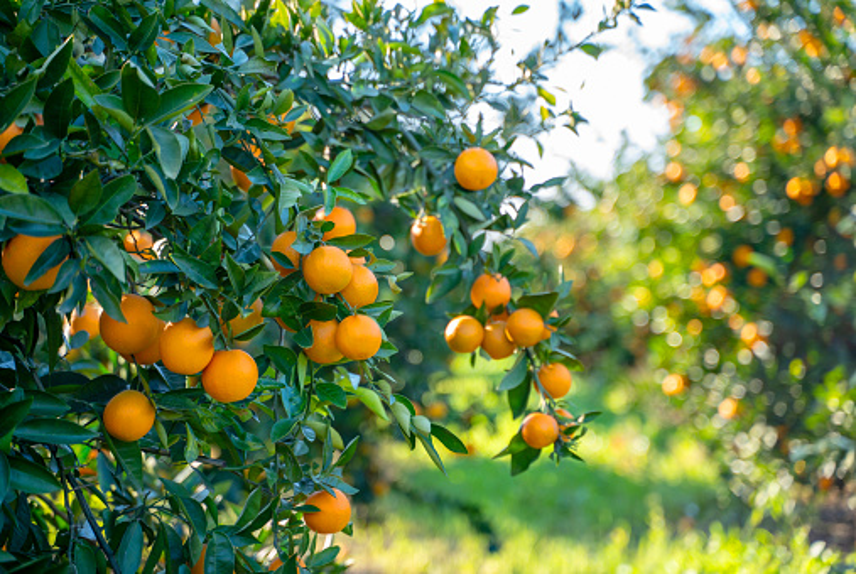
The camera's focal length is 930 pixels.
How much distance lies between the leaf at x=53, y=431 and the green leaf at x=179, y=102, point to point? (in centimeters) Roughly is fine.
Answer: 41 cm.
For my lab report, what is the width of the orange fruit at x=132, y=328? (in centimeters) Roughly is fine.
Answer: 7 cm.
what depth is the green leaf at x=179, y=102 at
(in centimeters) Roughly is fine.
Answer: 102 cm.
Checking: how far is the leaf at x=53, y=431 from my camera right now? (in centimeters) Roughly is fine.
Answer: 108 cm.
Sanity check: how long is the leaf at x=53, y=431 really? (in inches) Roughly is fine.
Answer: 4 in.
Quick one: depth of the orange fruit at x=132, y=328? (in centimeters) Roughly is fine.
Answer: 111 cm.
